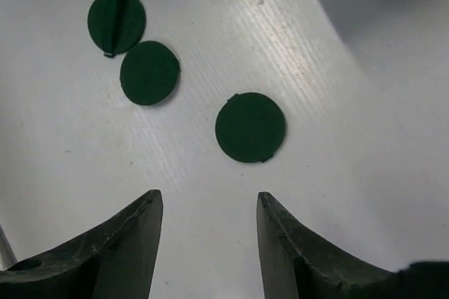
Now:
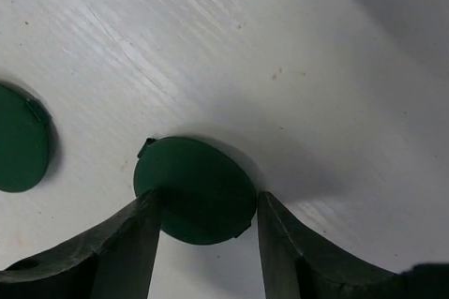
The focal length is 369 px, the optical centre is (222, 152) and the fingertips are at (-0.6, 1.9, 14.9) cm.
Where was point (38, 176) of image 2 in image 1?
[157, 100]
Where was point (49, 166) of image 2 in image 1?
[166, 97]
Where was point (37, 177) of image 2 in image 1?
[156, 100]
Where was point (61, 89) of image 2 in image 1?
[193, 58]
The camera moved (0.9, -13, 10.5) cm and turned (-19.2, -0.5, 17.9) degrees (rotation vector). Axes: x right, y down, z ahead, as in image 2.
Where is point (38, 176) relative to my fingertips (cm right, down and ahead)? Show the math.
Same point in image 1: (157, 100)
Lens distortion: small
With the camera's turn undone = (157, 100) rotated by (19.2, 0.5, -17.9) degrees = (119, -10)
Disparity in y = -10 − 176 = -186 px
Pixels from centre = -10 − 152 = -162 px
Depth = (focal length × move down − pixels from centre × move ahead) / disparity = (369 × (-13) − (-162) × 10.5) / (-186) = (-4797 − (-1701)) / (-186) = -3096 / (-186) = 16.6 cm
Right of the camera = (x − centre x) × depth / focal length = (38 − 222) × 16.6 / 369 = -8.3 cm
Down from the camera = (y − centre y) × depth / focal length = (176 − 152) × 16.6 / 369 = 1.1 cm
Offset = (right, down, depth) − fingertips = (-8.3, 1.1, 16.6) − (-0.6, 1.9, 14.9) = (-7.7, -0.8, 1.7) cm
Would the fingertips close on that exact spot? no
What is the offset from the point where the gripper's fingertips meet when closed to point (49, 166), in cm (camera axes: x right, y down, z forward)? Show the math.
Same point in image 1: (166, 97)
Lens distortion: small
With the camera's turn undone = (166, 97) rotated by (19.2, 0.5, -17.9) degrees = (127, -16)
Disparity in y = -16 − 166 = -182 px
Pixels from centre = -16 − 152 = -168 px
Depth = (focal length × move down − pixels from centre × move ahead) / disparity = (369 × (-13) − (-168) × 10.5) / (-182) = (-4797 − (-1764)) / (-182) = -3033 / (-182) = 16.7 cm
Right of the camera = (x − centre x) × depth / focal length = (49 − 222) × 16.7 / 369 = -7.8 cm
Down from the camera = (y − centre y) × depth / focal length = (166 − 152) × 16.7 / 369 = 0.6 cm
Offset = (right, down, depth) − fingertips = (-7.8, 0.6, 16.7) − (-0.6, 1.9, 14.9) = (-7.2, -1.3, 1.8) cm
Would the fingertips close on that exact spot? no
